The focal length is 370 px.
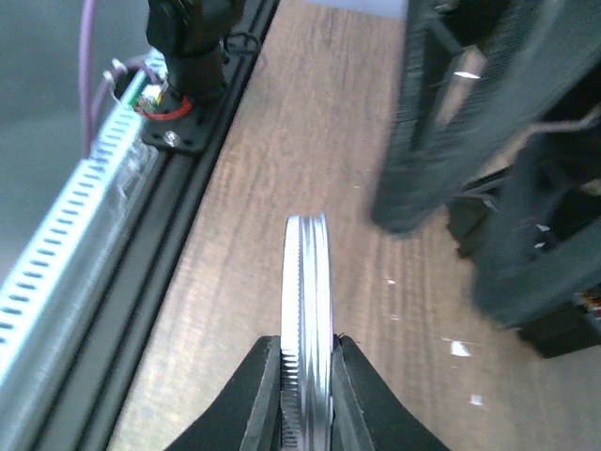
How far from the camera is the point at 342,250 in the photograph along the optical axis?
357 mm

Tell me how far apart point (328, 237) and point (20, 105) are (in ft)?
1.563

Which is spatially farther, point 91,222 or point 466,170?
point 91,222

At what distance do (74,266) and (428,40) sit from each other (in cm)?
33.6

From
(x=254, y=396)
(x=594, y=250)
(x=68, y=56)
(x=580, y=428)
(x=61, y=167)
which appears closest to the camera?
(x=254, y=396)

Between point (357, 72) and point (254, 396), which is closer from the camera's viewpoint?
point (254, 396)

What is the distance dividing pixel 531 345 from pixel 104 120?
19.35 inches

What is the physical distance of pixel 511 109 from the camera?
0.071 metres

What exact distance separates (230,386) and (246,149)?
0.367 meters

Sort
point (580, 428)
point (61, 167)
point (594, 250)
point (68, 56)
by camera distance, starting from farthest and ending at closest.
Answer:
point (68, 56) → point (61, 167) → point (580, 428) → point (594, 250)

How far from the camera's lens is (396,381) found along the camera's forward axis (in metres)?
0.299

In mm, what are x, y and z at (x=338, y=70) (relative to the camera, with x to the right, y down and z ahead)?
(54, -209, 495)

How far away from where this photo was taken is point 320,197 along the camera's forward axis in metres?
0.386

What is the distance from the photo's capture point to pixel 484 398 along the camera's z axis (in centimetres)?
29.8

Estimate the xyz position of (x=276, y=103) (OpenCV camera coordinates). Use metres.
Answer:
(-0.027, -0.150, 0.452)

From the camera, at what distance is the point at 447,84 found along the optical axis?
0.344 feet

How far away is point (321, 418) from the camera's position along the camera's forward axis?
7.9 cm

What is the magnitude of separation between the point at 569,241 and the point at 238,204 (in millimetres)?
309

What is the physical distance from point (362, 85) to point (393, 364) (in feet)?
1.150

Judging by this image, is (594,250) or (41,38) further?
(41,38)

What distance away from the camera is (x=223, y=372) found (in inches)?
11.51

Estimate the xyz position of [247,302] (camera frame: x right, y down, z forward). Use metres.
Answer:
(-0.045, 0.068, 0.323)

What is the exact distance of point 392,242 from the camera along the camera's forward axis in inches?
14.40
